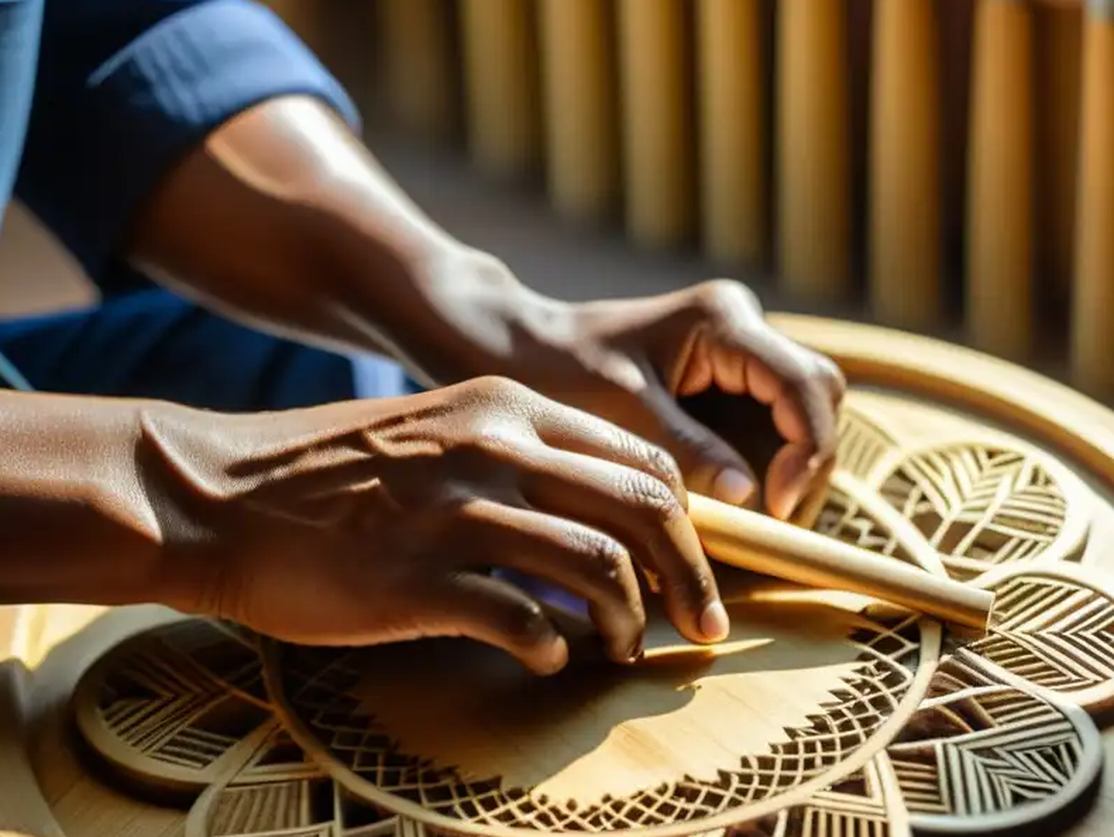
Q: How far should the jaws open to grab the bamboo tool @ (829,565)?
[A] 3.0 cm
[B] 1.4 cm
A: B
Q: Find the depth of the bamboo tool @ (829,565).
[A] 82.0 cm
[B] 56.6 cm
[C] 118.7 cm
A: A
